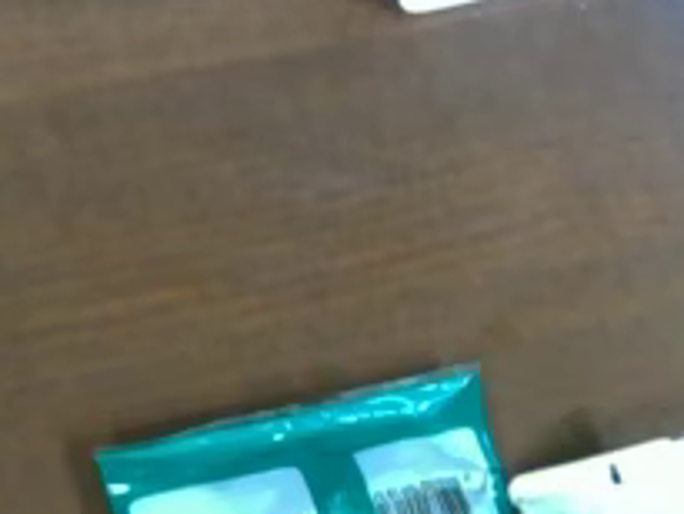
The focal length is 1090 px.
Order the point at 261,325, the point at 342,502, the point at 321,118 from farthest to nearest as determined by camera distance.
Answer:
the point at 321,118
the point at 261,325
the point at 342,502

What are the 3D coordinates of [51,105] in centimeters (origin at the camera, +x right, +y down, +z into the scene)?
(-10.9, -5.7, 40.1)

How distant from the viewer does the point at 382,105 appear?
0.44m

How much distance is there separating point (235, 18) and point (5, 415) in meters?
0.18

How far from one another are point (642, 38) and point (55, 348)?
11.14 inches

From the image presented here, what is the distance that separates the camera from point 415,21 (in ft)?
1.49

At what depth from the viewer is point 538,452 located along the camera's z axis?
411 millimetres

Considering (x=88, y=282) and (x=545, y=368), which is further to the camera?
(x=545, y=368)

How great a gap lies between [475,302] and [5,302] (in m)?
0.18

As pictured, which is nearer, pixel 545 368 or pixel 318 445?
pixel 318 445

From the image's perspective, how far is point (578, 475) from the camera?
39.0 cm

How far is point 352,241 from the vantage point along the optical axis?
417 mm

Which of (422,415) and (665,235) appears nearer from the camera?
(422,415)

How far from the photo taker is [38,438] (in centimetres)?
36.2

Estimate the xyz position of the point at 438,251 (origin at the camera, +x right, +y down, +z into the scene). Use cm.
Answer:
(3.6, -0.1, 42.5)

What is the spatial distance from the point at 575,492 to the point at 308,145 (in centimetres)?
16.3

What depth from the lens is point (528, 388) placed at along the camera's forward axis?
0.42 m

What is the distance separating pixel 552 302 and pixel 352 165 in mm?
95

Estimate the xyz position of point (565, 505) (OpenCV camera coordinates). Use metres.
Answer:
(0.078, 0.088, 0.386)

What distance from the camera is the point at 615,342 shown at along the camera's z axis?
1.424ft

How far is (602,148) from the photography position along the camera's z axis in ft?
1.51

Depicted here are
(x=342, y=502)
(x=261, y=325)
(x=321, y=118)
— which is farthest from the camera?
(x=321, y=118)

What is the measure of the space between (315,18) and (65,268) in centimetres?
14.6
